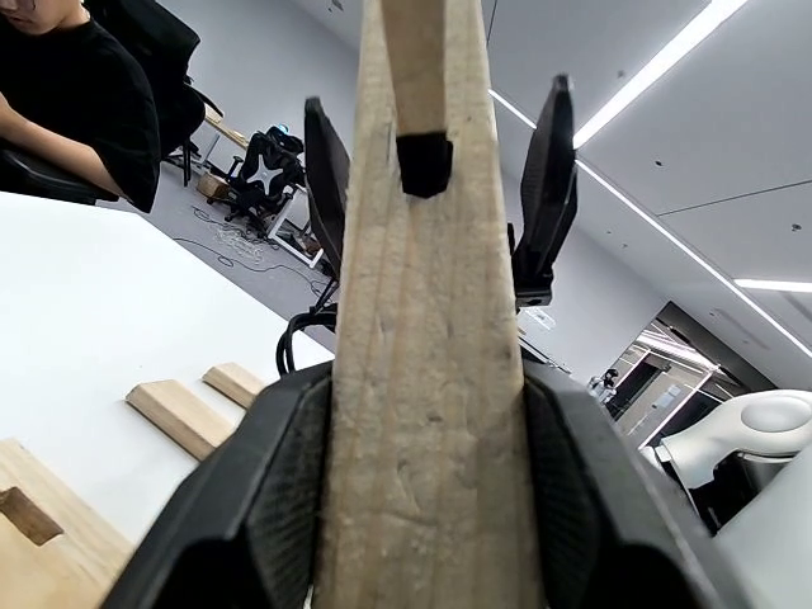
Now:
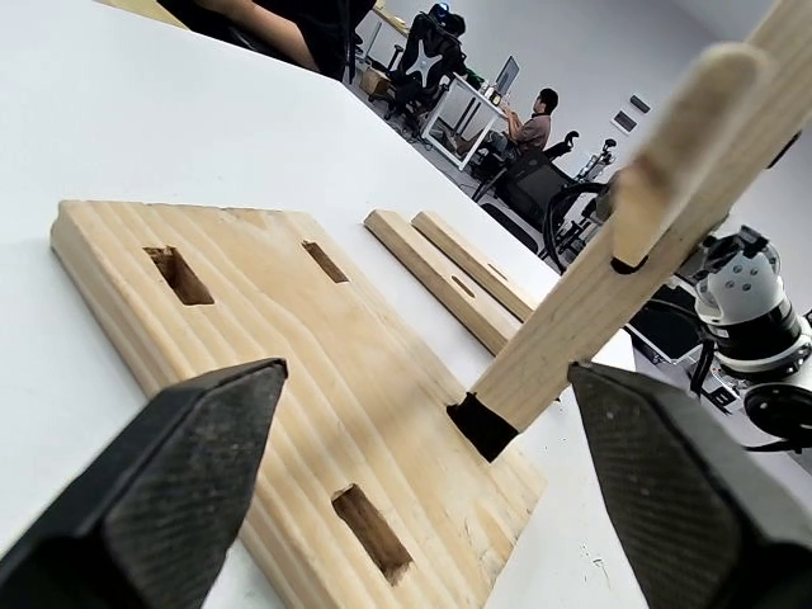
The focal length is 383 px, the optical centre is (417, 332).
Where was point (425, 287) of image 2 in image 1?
hidden
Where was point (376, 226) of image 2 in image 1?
[141, 402]
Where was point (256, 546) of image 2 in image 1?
out of view
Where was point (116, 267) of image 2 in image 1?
out of view
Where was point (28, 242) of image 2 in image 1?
out of view
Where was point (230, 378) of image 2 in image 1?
on the gripper
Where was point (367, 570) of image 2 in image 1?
out of view
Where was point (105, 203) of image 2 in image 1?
out of view
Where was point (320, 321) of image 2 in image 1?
out of view
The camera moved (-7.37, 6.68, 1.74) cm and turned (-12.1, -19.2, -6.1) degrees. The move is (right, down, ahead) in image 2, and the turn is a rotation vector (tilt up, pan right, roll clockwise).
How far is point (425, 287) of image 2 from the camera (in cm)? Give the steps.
In image 1: hidden, so can't triangulate
Depth ≈ 36.7 cm
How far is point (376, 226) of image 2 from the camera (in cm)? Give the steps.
In image 1: (141, 402)
Lens distortion: small
Without the rotation = (141, 402) rotated by (12.1, 19.2, 6.1) degrees = (304, 297)
Disparity in x = 304 − 376 = -72 px
Pixels from centre = 304 − 417 = -113 px
Depth = (focal length × move right − pixels from centre × move ahead) ÷ disparity = (383 × (-7.37) − (-113) × 1.74) ÷ (-72) = (-2822.71 − (-196.62)) ÷ (-72) = -2626.09 ÷ (-72) = 36.5 cm
